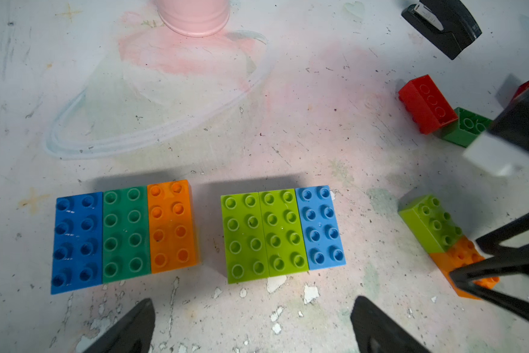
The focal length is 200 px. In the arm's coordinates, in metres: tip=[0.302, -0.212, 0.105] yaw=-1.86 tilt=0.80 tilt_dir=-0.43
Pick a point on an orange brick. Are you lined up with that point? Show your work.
Orange brick: pixel (174, 253)
Going straight down, the gripper lands at: (242, 284)
Error right in the picture ≈ -0.051 m
Error up in the picture ≈ 0.020 m
Picture right, in the arm's axes = (cos(yaw), sin(yaw)) = (cos(-1.86), sin(-1.86)) = (-0.285, -0.958)
Picture up, in the arm's axes = (-sin(yaw), cos(yaw)) = (0.958, -0.285)
Move = error right · picture right + error up · picture up = -0.051 · (-0.285, -0.958) + 0.020 · (0.958, -0.285) = (0.034, 0.043) m
New position = tip + move = (0.302, -0.212) + (0.034, 0.043) = (0.336, -0.169) m
Distance to move = √(0.034² + 0.043²) = 0.055 m
Lined up (within 0.02 m)? 0.055 ≥ 0.02, so no
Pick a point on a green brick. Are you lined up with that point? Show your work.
Green brick: pixel (125, 237)
Going straight down, the gripper lands at: (242, 284)
Error right in the picture ≈ -0.088 m
Error up in the picture ≈ 0.031 m
Picture right, in the arm's axes = (cos(yaw), sin(yaw)) = (cos(-1.86), sin(-1.86)) = (-0.285, -0.958)
Picture up, in the arm's axes = (-sin(yaw), cos(yaw)) = (0.958, -0.285)
Move = error right · picture right + error up · picture up = -0.088 · (-0.285, -0.958) + 0.031 · (0.958, -0.285) = (0.055, 0.075) m
New position = tip + move = (0.302, -0.212) + (0.055, 0.075) = (0.357, -0.137) m
Distance to move = √(0.055² + 0.075²) = 0.093 m
Lined up (within 0.02 m)? 0.093 ≥ 0.02, so no
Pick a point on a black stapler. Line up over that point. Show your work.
Black stapler: pixel (441, 17)
Going straight down, the gripper lands at: (242, 284)
Error right in the picture ≈ 0.271 m
Error up in the picture ≈ 0.313 m
Picture right, in the arm's axes = (cos(yaw), sin(yaw)) = (cos(-1.86), sin(-1.86)) = (-0.285, -0.958)
Picture up, in the arm's axes = (-sin(yaw), cos(yaw)) = (0.958, -0.285)
Move = error right · picture right + error up · picture up = 0.271 · (-0.285, -0.958) + 0.313 · (0.958, -0.285) = (0.223, -0.349) m
New position = tip + move = (0.302, -0.212) + (0.223, -0.349) = (0.525, -0.561) m
Distance to move = √(0.223² + (-0.349)²) = 0.414 m
Already lined up (within 0.02 m)? 0.414 ≥ 0.02, so no
